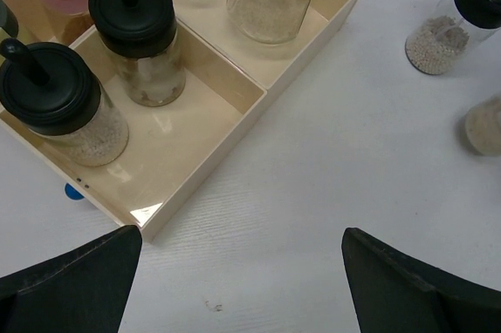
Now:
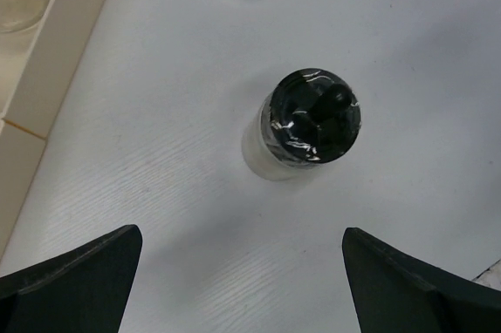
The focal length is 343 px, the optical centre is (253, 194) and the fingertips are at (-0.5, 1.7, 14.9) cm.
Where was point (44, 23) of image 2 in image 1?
[305, 47]
